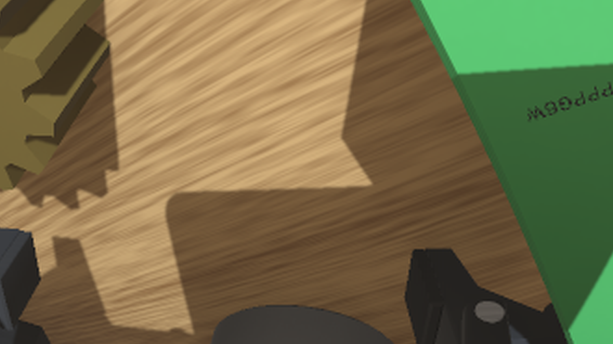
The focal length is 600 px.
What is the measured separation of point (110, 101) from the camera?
0.327 ft

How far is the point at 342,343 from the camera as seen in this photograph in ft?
0.425

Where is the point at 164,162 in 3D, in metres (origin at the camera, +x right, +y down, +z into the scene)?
(-0.026, -0.002, 0.109)

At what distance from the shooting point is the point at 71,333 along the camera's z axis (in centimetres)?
17.2

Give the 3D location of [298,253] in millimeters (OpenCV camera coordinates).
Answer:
(-2, 17, 122)

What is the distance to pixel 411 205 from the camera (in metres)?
0.106

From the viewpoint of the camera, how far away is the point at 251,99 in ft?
0.310

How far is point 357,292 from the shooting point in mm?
129

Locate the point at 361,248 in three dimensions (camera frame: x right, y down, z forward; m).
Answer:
(0.011, 0.015, 0.117)

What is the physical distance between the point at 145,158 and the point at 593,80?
3.39 inches

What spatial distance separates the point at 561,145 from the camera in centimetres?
4.4

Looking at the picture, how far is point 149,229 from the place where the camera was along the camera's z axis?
0.124m

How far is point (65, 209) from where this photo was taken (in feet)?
0.410
